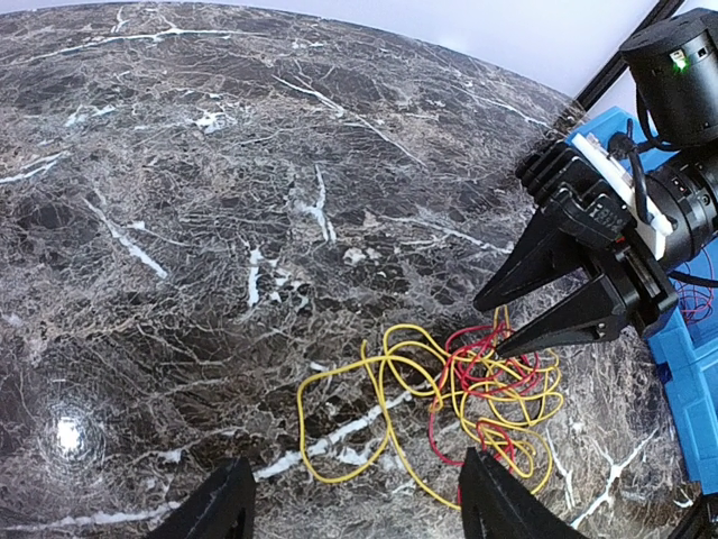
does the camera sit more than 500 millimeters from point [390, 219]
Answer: No
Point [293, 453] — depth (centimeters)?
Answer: 18.6 centimeters
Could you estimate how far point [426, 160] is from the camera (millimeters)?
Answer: 344 millimeters
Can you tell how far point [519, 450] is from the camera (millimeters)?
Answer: 229 millimeters
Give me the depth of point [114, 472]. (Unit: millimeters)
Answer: 149 millimeters
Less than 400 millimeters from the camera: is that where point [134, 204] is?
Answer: Yes
